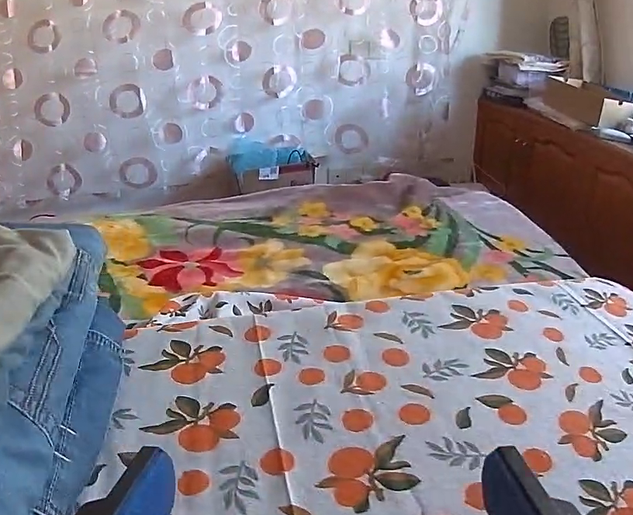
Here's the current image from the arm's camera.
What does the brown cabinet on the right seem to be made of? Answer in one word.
Wood
How far is the floral blanket @ (x=309, y=255) from where the picture was taken?
about 3.5 feet
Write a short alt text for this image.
A gripper's view of patterned bedding and folded clothes in a room with a sheer curtain.
camera to the cardboard box @ (x=274, y=170) distance pls
about 6.1 feet
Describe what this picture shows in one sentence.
Fabric printed with oranges and leaves lies in front of a blanket with large yellow and red flowers, with folded jeans on the left, a patterned curtain behind and a wooden cabinet on the right.
The orange-print sheet @ (x=378, y=403) — depth?
about 1.0 feet
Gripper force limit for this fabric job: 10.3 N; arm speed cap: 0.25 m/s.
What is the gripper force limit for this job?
The gripper force limit is 10.3 N.
